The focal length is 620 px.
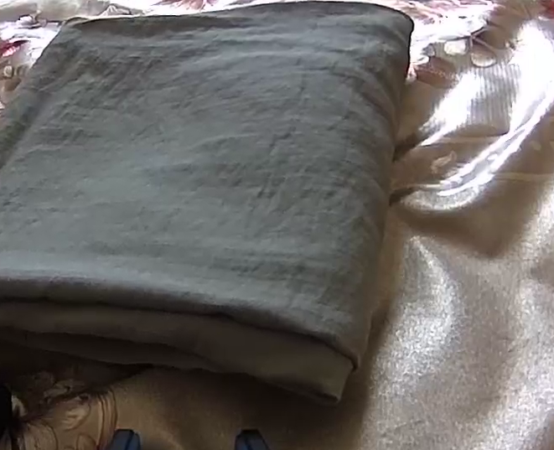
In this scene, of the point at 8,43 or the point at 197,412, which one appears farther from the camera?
the point at 8,43

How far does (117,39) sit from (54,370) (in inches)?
7.53

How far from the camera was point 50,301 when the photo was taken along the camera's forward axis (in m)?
0.18

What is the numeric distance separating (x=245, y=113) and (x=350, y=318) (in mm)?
107

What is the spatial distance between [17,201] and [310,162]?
11.6cm

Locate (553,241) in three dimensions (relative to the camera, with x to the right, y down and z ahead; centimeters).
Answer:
(10.3, 0.4, 21.6)

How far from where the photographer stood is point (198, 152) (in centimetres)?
23.5

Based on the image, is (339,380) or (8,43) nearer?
(339,380)

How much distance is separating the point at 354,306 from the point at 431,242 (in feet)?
0.22

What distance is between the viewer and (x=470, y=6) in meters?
0.37

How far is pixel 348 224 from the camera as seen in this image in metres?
0.19

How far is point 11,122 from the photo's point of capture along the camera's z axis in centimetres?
27.1

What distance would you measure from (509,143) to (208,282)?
0.16 metres

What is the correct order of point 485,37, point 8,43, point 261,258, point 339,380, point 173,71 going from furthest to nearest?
point 8,43, point 485,37, point 173,71, point 261,258, point 339,380

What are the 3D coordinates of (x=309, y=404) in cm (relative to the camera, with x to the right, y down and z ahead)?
(1.0, 5.1, 17.5)

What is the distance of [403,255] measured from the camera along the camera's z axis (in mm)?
223

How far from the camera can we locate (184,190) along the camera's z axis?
0.22 metres

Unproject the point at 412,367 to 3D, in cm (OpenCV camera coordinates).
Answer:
(4.2, 4.2, 18.4)

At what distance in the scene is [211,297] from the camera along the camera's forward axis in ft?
0.55

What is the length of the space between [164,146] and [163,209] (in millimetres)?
47

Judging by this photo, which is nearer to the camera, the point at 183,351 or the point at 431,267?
the point at 183,351

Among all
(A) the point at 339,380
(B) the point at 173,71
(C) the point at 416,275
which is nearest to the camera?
(A) the point at 339,380

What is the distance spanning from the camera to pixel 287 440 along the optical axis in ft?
0.55
